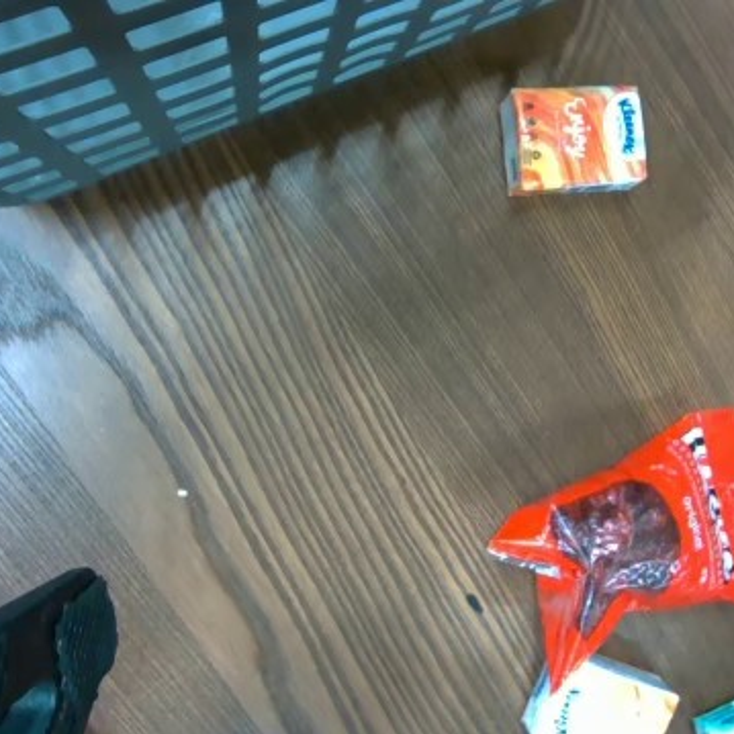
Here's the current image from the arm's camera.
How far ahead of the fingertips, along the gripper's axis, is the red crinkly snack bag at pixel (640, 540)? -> 199 mm
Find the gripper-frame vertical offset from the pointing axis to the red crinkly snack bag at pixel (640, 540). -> down: 158 mm
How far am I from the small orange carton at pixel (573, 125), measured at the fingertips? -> 310 mm
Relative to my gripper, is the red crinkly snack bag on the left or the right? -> right
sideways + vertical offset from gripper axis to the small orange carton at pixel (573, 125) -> right: 69 mm and up: 34 mm
